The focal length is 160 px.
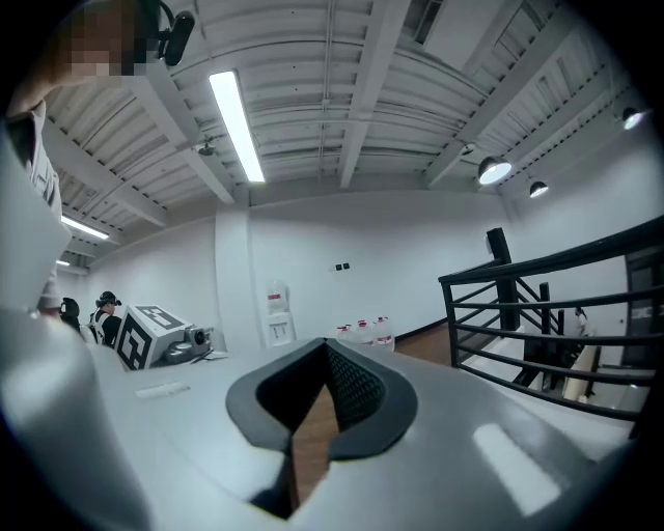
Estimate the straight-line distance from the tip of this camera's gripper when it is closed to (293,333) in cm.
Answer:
215.4

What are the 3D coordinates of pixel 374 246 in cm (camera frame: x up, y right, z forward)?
(26.1, 73.8, 248.2)

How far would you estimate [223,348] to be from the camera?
1.98 meters

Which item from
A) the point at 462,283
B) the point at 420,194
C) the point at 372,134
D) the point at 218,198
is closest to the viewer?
the point at 462,283

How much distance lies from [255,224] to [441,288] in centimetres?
340.8

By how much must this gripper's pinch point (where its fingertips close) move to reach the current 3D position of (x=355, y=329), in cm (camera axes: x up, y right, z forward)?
(-90.3, 38.6, 200.4)

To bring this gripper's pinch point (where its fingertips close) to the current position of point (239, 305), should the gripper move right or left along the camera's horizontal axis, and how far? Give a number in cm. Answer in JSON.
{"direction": "left", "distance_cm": 123.1}

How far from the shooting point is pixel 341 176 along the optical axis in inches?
90.08

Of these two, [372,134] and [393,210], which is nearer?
[372,134]

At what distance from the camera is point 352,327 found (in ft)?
7.05

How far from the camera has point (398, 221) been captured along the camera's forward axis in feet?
8.48

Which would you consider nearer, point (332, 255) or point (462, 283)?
point (462, 283)

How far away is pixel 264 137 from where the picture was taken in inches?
61.87

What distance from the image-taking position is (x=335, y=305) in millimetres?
2289

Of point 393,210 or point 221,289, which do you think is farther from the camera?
point 393,210

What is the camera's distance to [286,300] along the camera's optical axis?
2.14m

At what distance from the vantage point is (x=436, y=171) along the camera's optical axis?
2.41m

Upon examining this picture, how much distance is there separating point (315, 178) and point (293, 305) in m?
2.14

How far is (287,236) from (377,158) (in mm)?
1982

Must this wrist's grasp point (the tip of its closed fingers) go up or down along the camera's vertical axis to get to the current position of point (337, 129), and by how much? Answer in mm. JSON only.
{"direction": "up", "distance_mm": 1782}

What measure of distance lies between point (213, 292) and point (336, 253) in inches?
80.57

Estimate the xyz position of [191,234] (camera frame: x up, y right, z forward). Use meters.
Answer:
(0.479, -2.394, 2.193)

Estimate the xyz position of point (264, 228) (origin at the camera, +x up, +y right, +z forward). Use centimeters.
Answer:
(53.6, -102.8, 235.7)

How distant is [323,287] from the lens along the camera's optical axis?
7.608 ft

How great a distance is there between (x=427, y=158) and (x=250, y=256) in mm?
3531

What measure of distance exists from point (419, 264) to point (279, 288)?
2.32 m

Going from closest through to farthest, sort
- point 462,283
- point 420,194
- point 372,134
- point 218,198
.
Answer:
point 462,283 < point 372,134 < point 218,198 < point 420,194
